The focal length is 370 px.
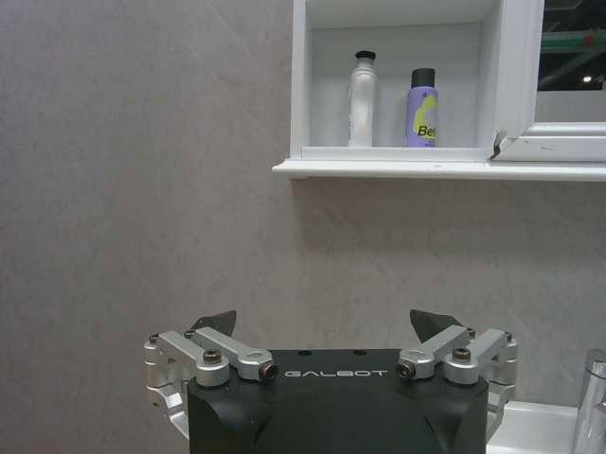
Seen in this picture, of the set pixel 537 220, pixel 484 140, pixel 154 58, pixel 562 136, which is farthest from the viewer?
pixel 154 58

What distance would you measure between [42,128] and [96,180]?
0.481ft

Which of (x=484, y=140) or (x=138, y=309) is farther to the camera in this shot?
(x=138, y=309)

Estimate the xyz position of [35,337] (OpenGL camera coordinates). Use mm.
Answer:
(-551, -216, -741)

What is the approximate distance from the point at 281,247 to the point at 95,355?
17.37 inches

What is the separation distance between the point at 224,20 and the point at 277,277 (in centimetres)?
45.7

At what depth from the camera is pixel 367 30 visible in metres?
0.596

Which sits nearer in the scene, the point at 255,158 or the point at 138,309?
the point at 255,158

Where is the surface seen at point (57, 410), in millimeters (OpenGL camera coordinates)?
(-513, -371, -751)

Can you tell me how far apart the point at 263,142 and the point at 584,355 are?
633 millimetres

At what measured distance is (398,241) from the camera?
2.033 ft

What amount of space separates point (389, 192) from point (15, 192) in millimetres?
716

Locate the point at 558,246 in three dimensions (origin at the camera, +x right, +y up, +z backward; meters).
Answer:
(0.399, -0.024, -0.581)

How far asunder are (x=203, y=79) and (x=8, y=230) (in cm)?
49.6

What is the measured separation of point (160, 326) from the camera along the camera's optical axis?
70.1cm

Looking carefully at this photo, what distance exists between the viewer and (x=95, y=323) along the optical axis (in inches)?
28.31

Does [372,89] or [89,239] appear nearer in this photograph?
[372,89]

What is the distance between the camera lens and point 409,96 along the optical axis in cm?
55.6

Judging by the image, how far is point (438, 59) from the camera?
0.586 m

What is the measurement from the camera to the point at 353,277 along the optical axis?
63.7 centimetres

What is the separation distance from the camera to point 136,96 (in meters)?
0.665

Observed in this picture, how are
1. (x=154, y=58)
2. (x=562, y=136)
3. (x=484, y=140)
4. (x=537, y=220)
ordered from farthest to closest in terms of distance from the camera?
(x=154, y=58) > (x=537, y=220) > (x=484, y=140) > (x=562, y=136)

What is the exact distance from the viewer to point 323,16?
1.856ft
